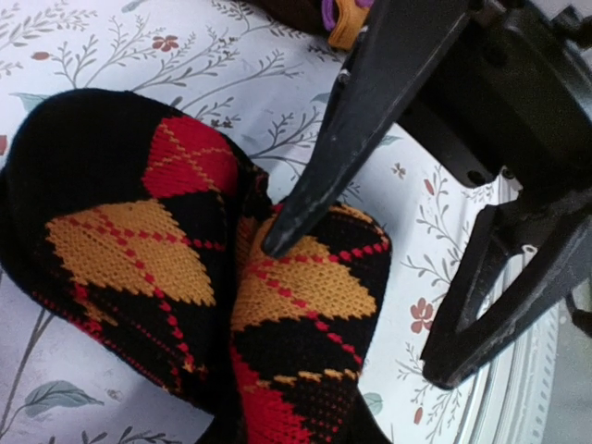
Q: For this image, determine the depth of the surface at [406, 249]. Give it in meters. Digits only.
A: 0.151
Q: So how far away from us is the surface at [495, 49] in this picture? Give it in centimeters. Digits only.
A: 6.2
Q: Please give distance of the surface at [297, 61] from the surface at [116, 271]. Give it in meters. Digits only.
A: 0.150
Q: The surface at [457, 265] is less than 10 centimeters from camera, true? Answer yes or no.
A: no
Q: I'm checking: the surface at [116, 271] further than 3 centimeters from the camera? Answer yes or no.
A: yes
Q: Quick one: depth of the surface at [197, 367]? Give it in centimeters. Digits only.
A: 7.0
